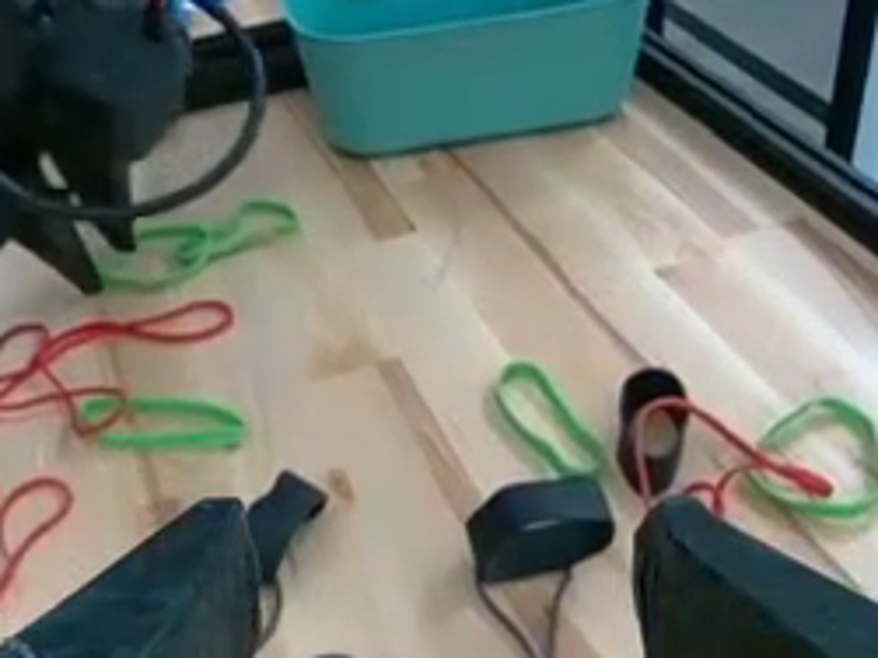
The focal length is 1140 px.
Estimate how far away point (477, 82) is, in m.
0.617
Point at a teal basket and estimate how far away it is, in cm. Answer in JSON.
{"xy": [480, 57], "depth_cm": 60.6}
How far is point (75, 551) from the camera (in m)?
0.430
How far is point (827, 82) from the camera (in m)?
2.206
